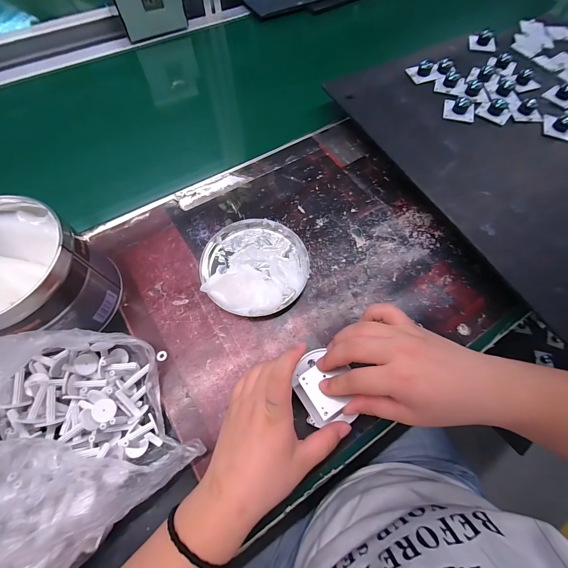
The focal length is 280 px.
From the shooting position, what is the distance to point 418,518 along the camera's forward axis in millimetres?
240

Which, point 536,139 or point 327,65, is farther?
point 327,65

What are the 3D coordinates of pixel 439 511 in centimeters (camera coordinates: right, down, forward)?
(13.6, 19.9, 24.1)

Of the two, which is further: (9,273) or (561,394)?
(9,273)

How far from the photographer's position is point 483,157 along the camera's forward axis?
38.6 cm

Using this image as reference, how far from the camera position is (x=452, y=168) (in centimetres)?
37.1

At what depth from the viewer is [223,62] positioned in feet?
2.28

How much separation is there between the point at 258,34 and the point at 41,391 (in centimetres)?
81.0

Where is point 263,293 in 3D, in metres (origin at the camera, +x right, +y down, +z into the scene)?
(-0.023, 0.011, 0.309)

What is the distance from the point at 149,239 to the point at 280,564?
44.9cm

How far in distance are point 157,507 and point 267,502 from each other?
0.397 ft

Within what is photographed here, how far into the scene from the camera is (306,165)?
0.42m

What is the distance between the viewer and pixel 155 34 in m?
0.56

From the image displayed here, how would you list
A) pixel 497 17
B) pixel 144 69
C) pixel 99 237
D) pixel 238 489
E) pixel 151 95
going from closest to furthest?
pixel 238 489 → pixel 99 237 → pixel 144 69 → pixel 151 95 → pixel 497 17

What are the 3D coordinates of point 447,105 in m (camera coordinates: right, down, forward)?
(0.248, -0.270, 0.417)

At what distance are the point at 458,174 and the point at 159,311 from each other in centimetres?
41.6

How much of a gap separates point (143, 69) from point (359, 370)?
0.75 m

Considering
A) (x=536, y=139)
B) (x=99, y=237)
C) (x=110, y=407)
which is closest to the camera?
(x=110, y=407)

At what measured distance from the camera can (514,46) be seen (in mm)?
508

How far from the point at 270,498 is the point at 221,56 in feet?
2.88

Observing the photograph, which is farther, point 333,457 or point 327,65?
point 327,65

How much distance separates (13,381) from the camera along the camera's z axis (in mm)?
244

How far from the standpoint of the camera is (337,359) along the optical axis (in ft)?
0.75
